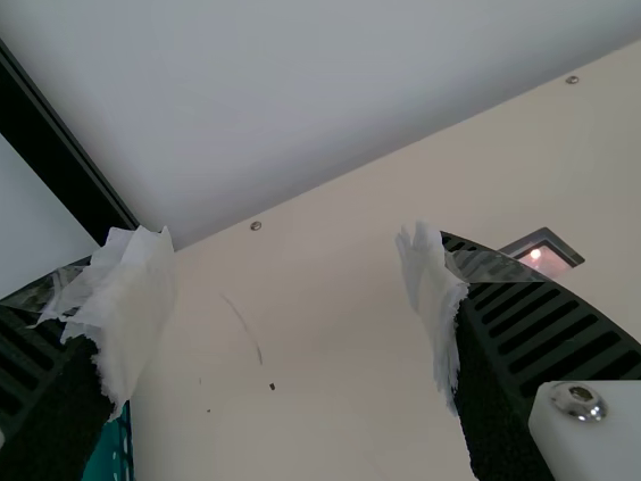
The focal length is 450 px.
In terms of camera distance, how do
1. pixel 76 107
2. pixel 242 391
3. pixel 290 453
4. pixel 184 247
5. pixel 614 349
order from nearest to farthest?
pixel 614 349
pixel 290 453
pixel 242 391
pixel 76 107
pixel 184 247

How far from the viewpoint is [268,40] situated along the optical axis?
1.583 ft

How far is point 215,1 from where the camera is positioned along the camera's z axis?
0.443 meters

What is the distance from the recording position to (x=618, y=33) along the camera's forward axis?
24.82 inches

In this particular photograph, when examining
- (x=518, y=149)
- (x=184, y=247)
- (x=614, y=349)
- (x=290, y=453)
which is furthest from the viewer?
(x=184, y=247)

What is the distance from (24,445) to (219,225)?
0.530 m

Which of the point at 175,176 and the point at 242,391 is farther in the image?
the point at 175,176

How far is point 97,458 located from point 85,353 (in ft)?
0.966

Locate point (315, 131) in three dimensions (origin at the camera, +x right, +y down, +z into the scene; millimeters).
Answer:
(-7, -138, 564)

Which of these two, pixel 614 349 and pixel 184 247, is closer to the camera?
pixel 614 349

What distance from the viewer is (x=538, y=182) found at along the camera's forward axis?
1.547 ft

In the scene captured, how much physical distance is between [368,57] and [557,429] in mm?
531

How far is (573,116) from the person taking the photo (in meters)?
0.526

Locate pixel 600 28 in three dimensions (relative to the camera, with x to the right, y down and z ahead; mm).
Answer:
(393, -296, 617)

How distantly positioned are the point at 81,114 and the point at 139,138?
0.200 ft

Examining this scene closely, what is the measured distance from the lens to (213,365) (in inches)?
16.24

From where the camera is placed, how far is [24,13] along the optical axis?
15.52 inches

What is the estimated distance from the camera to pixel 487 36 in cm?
56.6

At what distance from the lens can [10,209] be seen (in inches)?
19.50

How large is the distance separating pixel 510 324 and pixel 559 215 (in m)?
0.404

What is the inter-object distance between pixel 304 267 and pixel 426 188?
16.8 centimetres

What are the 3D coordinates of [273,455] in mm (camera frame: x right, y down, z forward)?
(-37, 168, 345)

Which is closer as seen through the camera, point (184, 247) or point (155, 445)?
point (155, 445)
